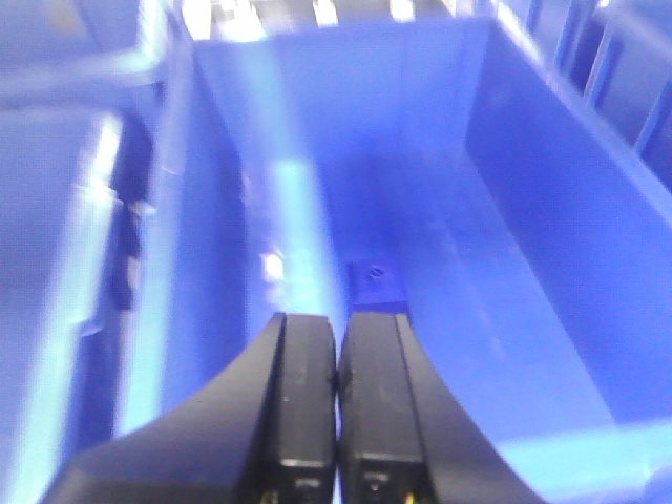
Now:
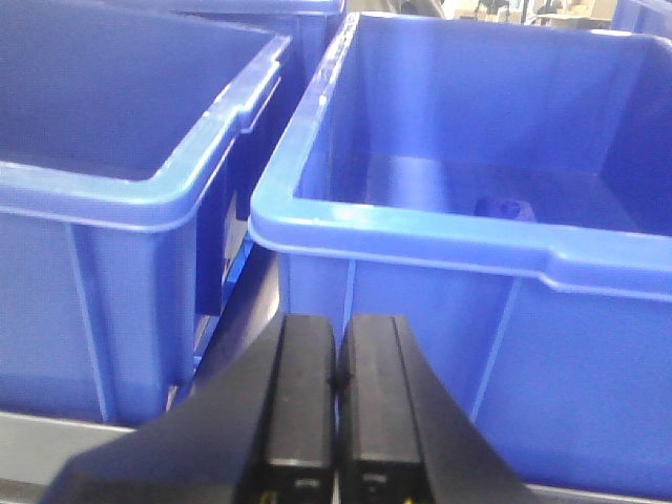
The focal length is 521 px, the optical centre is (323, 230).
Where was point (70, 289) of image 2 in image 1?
out of view
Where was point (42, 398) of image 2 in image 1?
out of view
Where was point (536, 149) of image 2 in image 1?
[403, 133]
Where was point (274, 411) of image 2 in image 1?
on the gripper
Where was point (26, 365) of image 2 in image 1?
out of view
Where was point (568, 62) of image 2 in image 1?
[417, 49]
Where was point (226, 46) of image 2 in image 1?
[47, 133]
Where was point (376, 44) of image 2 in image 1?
[218, 67]
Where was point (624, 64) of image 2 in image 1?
[470, 42]
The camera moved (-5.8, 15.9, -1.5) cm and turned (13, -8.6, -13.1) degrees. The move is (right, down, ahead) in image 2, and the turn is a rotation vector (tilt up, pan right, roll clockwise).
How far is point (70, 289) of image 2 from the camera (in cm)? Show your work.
Match in image 1: out of view, so can't triangulate
Estimated depth ≈ 24.4 cm
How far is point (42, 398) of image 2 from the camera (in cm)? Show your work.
Match in image 1: out of view, so can't triangulate
Estimated depth ≈ 29.0 cm
